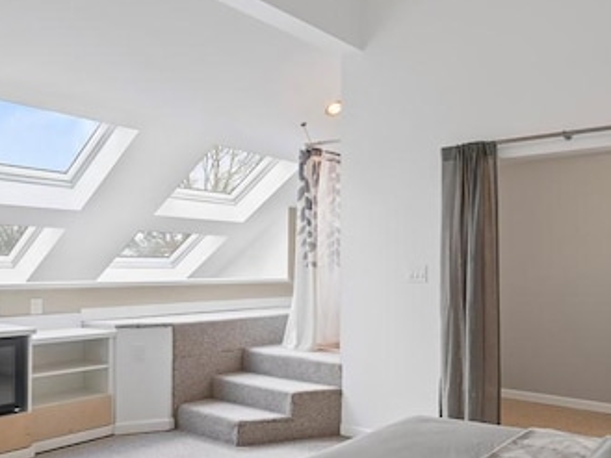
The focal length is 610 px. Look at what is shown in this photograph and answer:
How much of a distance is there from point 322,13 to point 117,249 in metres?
2.80

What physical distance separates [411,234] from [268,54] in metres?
1.80

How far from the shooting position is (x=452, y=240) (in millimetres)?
3741

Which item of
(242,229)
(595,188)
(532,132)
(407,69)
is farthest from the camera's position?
(242,229)

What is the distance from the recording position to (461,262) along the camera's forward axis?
12.1 ft

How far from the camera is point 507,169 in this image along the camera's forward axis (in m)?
5.58

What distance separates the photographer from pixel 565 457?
1837 mm

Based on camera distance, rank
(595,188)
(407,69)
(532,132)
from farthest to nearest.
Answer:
1. (595,188)
2. (407,69)
3. (532,132)

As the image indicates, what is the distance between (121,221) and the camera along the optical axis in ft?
17.8

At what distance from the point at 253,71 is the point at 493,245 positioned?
2368mm

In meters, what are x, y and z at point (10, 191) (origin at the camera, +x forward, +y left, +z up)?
(4.87, 2.12, 0.26)

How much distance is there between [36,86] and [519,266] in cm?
406

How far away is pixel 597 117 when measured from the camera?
3.24m

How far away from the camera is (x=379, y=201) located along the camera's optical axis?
4268mm

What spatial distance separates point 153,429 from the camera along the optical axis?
4.74 meters

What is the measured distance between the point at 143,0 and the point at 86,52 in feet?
1.76

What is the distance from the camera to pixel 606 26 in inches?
128

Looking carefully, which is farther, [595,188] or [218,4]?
[595,188]

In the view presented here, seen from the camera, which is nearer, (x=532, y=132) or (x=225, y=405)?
(x=532, y=132)

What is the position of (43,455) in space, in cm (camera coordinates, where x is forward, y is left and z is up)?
(421, 168, -150)

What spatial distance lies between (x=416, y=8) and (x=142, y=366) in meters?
3.28

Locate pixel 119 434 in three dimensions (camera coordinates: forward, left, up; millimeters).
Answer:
(4649, 1338, -1527)
